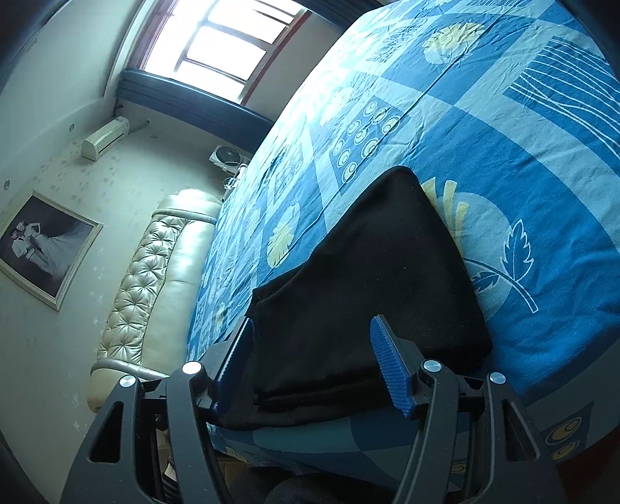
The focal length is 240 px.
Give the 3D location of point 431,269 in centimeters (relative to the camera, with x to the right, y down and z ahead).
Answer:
(6.7, 0.5, 12.3)

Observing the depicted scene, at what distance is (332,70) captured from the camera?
0.666 meters

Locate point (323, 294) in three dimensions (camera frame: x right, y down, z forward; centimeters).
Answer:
(0.9, 3.1, 21.4)

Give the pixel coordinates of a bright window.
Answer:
(224, 42)

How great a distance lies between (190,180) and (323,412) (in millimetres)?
2634

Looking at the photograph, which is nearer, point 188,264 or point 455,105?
point 455,105

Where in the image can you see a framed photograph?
(43, 247)

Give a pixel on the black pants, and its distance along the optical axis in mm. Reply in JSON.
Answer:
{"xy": [372, 294], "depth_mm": 161}

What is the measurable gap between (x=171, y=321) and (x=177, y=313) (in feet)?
0.206

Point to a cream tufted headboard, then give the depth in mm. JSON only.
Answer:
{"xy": [155, 278], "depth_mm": 1249}

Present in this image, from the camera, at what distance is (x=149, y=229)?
58.17 inches

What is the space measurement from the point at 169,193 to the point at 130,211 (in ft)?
1.542

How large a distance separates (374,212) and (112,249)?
196.2 centimetres

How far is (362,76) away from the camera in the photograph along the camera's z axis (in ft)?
1.326

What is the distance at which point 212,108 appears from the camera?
7.413 feet

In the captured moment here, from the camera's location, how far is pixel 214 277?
1.056 metres

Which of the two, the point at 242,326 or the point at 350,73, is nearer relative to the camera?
the point at 242,326

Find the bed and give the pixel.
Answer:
[522, 163]

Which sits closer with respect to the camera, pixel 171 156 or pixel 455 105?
pixel 455 105

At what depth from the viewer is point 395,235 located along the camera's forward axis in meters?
0.154

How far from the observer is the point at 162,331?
41.61 inches

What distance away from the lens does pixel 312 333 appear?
0.210m

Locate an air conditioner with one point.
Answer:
(105, 138)
